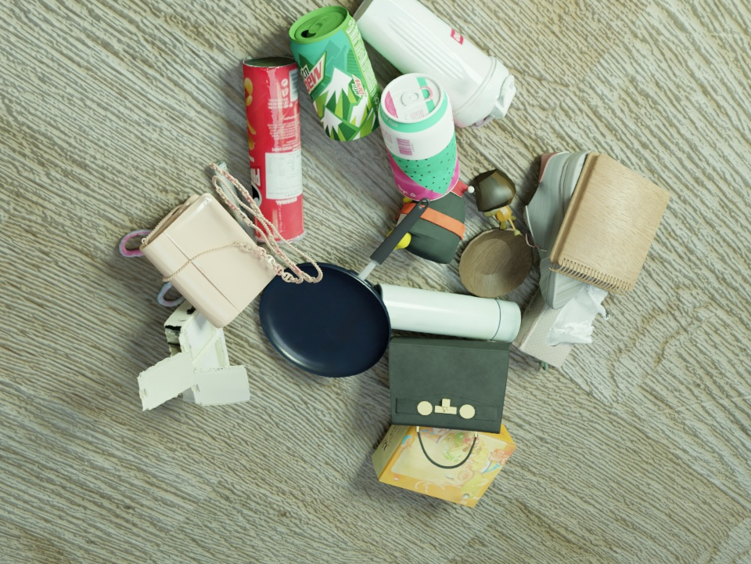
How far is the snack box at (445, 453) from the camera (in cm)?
121.5
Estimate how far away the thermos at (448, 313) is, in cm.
109.6
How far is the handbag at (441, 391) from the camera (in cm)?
109.8
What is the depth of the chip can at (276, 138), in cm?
92.7
